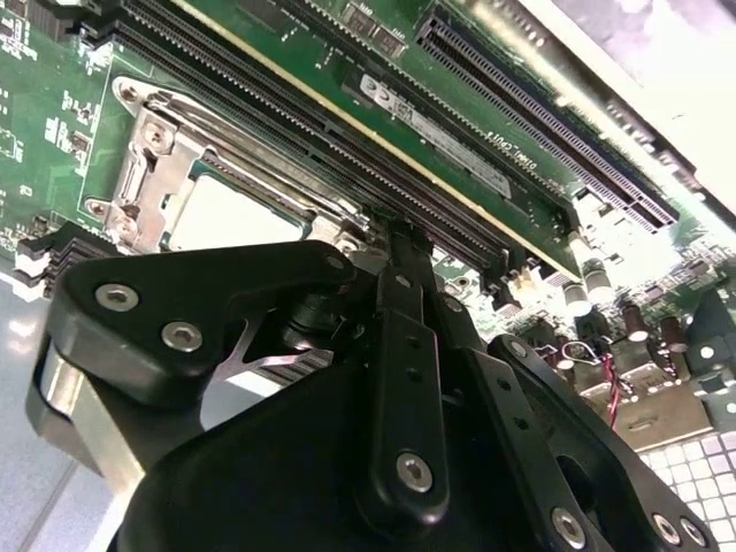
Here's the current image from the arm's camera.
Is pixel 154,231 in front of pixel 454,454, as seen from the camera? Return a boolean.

False

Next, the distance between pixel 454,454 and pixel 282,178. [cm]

Around 10.0 cm

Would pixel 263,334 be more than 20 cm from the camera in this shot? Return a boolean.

False

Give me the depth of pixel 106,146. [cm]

Around 15.0 cm

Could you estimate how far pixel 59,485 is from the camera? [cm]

Around 17.1 cm

